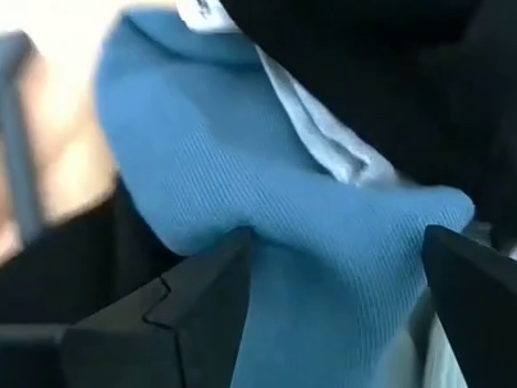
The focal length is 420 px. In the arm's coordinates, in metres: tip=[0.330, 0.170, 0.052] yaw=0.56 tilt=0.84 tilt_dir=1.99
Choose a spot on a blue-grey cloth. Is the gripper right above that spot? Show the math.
Blue-grey cloth: pixel (307, 206)
Spot straight below the gripper: (335, 242)
Offset right in the image ≈ -0.008 m
Offset up in the image ≈ 0.008 m
Image right, in the arm's axes = (cos(yaw), sin(yaw)) = (cos(0.56), sin(0.56)) = (0.847, 0.531)
Image up, in the arm's axes = (-sin(yaw), cos(yaw)) = (-0.531, 0.847)
Move = offset right × image right + offset up × image up = -0.008 × (0.847, 0.531) + 0.008 × (-0.531, 0.847) = (-0.011, 0.003) m
Target = tip + move = (0.330, 0.170) + (-0.011, 0.003) = (0.319, 0.173) m
Length of the move = √((-0.011)² + 0.003²) = 0.011 m
Lined up (within 0.02 m)? 0.011 < 0.02, so yes
